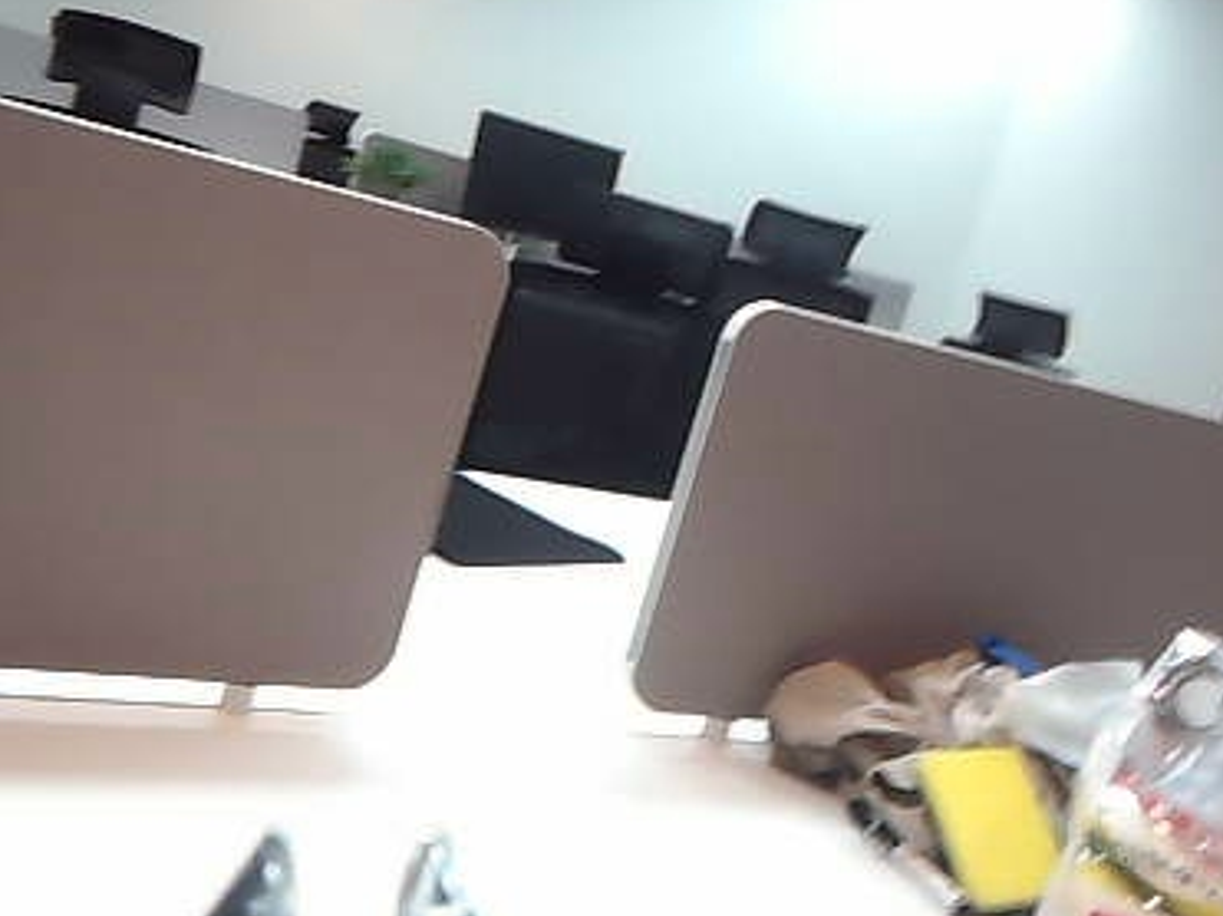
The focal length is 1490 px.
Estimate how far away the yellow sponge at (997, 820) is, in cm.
106.4
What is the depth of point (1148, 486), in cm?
125.9
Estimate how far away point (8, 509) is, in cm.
86.5
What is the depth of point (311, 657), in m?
0.988
